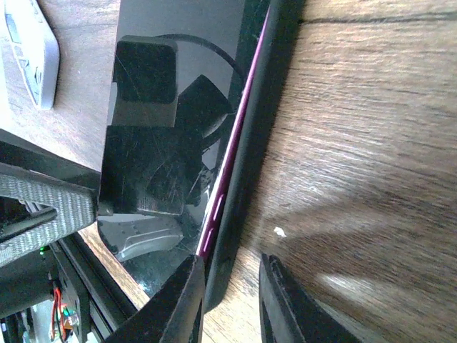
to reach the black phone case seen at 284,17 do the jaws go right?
yes

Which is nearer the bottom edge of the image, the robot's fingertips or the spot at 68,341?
The spot at 68,341 is closer to the bottom edge than the robot's fingertips.

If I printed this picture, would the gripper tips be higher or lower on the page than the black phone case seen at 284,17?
In the picture, the gripper tips appear lower than the black phone case seen at 284,17.

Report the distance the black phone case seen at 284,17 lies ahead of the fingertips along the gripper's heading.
The black phone case seen at 284,17 is 0.6 inches ahead.

